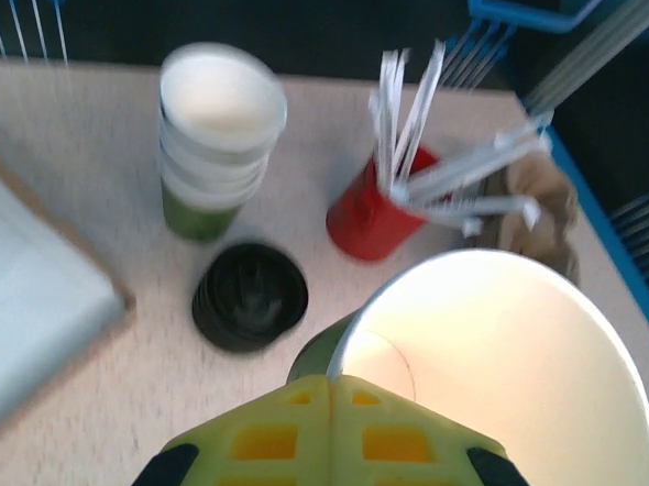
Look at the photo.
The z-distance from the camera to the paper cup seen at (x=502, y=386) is 14.2 centimeters.
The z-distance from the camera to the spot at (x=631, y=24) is 65.9 centimeters.
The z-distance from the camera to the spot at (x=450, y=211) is 39.7 centimeters.
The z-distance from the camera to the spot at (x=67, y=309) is 34.0 centimeters.
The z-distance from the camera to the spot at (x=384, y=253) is 47.8 centimeters.
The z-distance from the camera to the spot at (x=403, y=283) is 10.7 centimeters.
